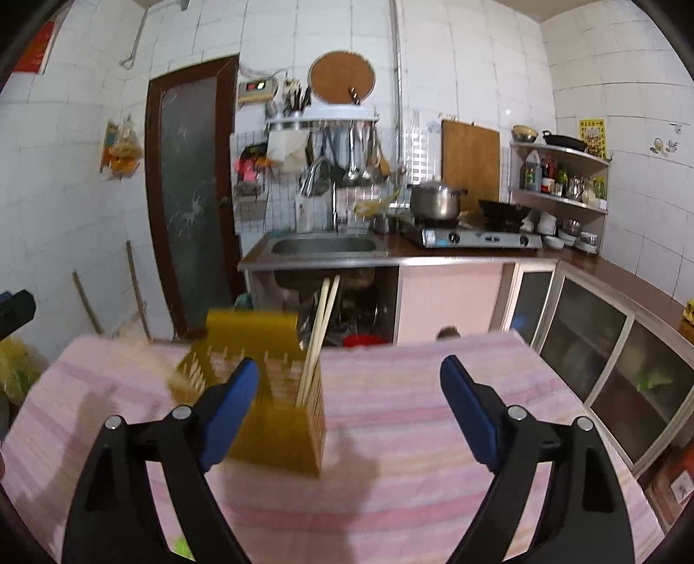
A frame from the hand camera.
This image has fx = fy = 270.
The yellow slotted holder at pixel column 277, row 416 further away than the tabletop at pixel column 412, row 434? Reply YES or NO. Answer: NO
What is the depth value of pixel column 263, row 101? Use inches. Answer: Somewhere near 45.8 inches.
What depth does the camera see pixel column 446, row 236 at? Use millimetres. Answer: Depth: 1050 millimetres.
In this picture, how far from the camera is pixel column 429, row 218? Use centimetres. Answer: Depth: 113.3 centimetres.
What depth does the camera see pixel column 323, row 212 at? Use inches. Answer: Depth: 55.4 inches.
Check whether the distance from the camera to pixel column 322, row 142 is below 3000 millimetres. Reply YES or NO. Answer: YES
